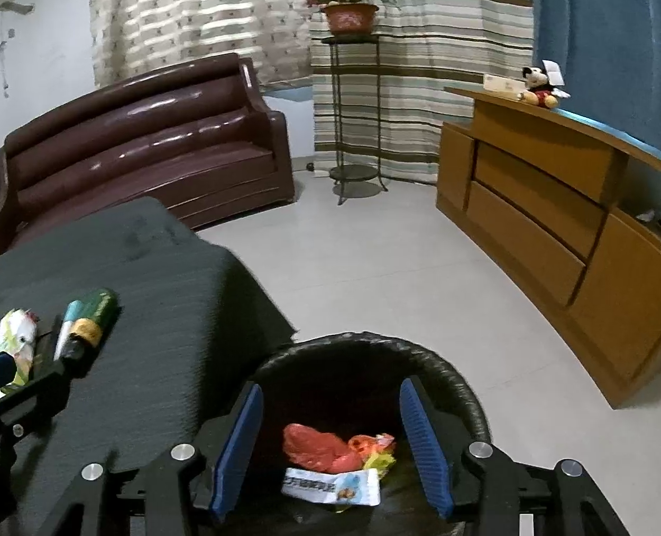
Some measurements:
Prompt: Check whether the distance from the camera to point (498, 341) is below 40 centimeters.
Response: No

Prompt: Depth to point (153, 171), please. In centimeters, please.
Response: 161.7 centimeters

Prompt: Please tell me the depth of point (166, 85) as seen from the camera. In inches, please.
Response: 65.3 inches

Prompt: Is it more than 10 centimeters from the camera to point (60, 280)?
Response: Yes

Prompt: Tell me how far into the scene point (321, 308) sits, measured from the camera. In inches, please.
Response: 43.2 inches

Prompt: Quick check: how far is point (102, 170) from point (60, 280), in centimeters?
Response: 181.4 centimeters

